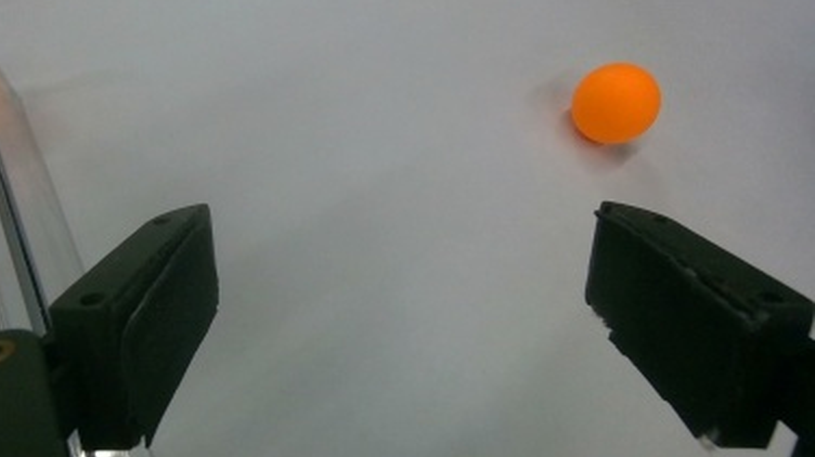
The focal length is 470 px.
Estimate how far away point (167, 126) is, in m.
0.21
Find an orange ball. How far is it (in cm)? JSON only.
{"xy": [618, 94], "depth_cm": 22.0}
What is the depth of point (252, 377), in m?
0.16
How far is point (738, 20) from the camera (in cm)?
33.4
